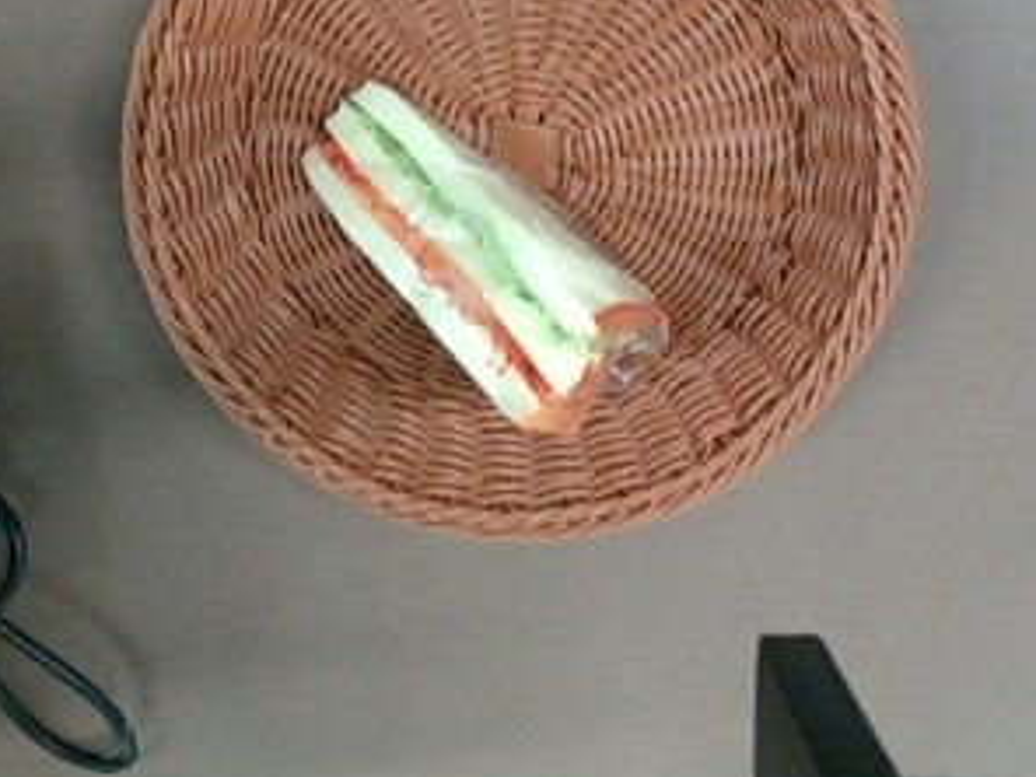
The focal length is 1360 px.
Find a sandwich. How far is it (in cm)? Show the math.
Location: (526, 306)
Endpoints: (416, 311), (533, 194)
Apparent size = √((533 - 416)² + (311 - 194)²) = 165 px
True size ≈ 5.9 cm
Distance from the camera = focal length · true size / apparent size = 1360 · 5.9 / 165 = 48.6 cm
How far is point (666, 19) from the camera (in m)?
0.521
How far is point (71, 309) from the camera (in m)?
0.570
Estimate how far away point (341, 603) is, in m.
0.611
